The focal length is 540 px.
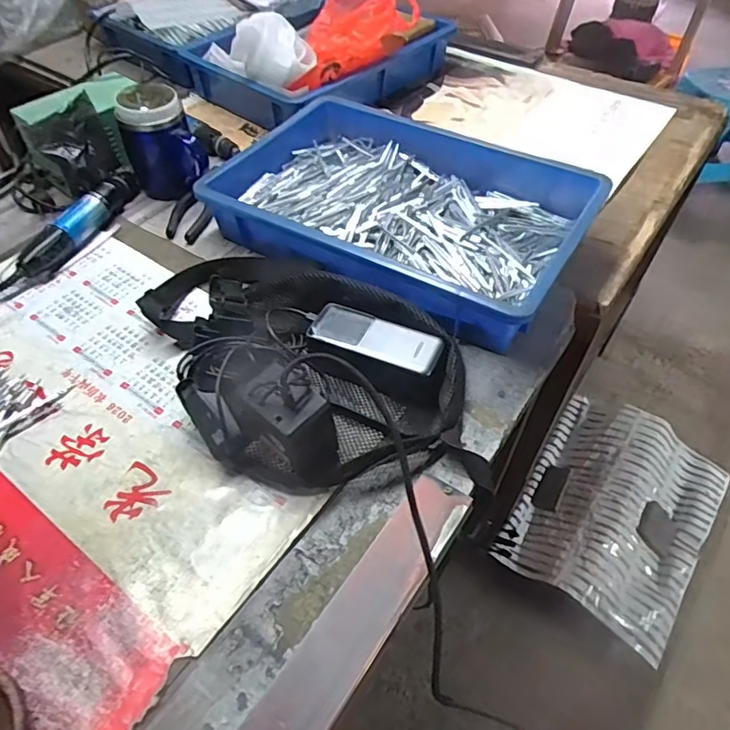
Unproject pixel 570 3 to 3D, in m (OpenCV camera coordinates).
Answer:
(0.545, -0.961, 1.448)

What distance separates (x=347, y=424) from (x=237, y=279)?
0.193 m

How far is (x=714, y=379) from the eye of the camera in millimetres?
1312

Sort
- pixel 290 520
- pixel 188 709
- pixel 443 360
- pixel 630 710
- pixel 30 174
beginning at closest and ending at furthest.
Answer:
pixel 188 709 < pixel 290 520 < pixel 443 360 < pixel 30 174 < pixel 630 710

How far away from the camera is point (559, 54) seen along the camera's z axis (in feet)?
4.972

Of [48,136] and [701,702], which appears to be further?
[701,702]

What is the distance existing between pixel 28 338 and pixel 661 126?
960 mm

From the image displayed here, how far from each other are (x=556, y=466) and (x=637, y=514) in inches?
6.54

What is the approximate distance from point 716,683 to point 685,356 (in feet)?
2.405

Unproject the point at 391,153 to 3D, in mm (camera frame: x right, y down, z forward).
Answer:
(37, -297, 760)

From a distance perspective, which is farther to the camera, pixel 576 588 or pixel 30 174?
pixel 576 588

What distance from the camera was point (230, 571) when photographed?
0.429 metres

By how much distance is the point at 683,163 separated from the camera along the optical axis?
0.819m

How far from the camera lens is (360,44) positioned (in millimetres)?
831

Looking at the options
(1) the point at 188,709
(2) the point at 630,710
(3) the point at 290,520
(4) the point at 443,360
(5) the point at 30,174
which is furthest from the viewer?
(2) the point at 630,710

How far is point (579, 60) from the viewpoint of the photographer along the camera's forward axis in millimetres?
1448

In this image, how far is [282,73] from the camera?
29.78 inches

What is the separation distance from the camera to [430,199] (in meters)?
0.705

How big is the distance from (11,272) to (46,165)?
0.691 feet

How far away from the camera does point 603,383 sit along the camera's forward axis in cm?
131.5

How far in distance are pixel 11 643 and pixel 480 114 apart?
3.031ft

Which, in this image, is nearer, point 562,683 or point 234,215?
point 234,215

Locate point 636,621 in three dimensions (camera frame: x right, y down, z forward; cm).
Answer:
(45.7, 43.1, 92.2)
